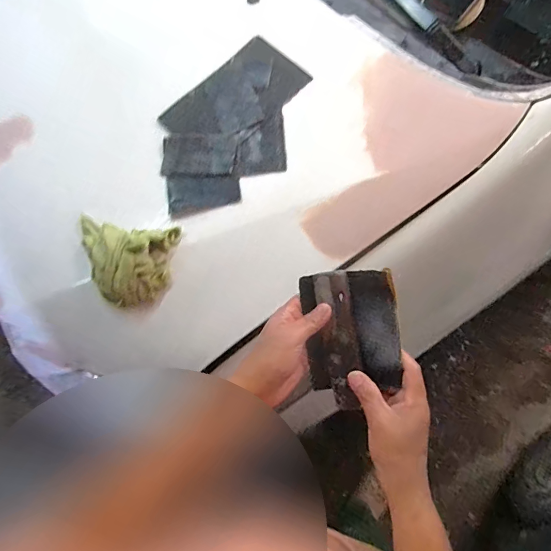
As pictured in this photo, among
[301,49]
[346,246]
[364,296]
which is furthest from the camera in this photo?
[301,49]

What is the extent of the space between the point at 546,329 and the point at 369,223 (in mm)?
1415

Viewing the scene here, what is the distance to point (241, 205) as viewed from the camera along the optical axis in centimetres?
62.0

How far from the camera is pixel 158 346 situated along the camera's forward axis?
2.157 feet

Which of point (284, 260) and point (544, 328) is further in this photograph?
point (544, 328)

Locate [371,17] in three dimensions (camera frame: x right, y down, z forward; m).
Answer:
(0.167, -0.447, 0.680)

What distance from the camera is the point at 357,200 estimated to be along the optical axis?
590mm

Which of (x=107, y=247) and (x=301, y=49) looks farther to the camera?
(x=301, y=49)

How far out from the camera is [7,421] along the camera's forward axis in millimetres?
1658

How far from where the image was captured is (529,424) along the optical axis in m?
1.46

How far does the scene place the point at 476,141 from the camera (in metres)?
0.58

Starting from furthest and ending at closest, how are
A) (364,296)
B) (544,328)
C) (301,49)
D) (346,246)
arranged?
(544,328) > (301,49) > (346,246) > (364,296)

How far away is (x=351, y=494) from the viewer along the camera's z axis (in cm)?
84.2

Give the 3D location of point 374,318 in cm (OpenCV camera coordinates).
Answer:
(11.1, 4.7, 45.0)

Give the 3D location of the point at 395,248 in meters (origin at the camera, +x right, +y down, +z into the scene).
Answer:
(0.179, -0.040, 0.591)

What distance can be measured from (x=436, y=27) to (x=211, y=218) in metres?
0.48

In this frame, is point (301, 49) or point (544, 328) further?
point (544, 328)

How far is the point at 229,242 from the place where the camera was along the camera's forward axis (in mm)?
618

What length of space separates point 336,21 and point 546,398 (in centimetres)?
152.4

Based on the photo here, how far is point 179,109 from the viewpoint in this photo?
2.250ft

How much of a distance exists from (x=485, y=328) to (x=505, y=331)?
81 mm

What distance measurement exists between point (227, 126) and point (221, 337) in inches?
13.08

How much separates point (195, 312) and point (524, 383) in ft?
4.76
